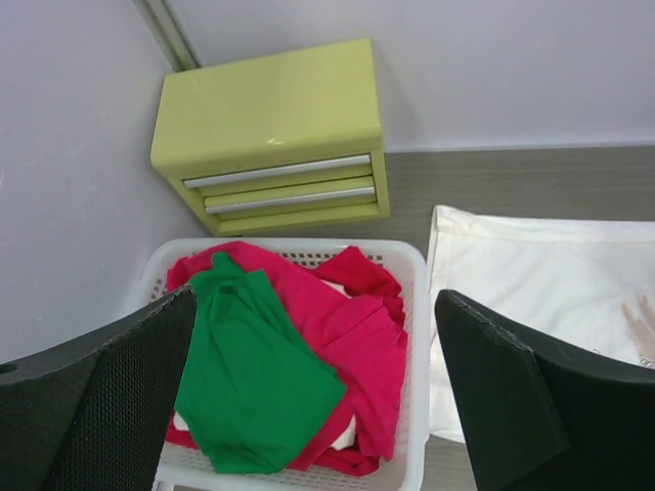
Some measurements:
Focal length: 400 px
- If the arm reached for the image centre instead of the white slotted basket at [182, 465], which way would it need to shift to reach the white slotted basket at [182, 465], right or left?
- left
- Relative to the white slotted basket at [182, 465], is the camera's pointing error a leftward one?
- no
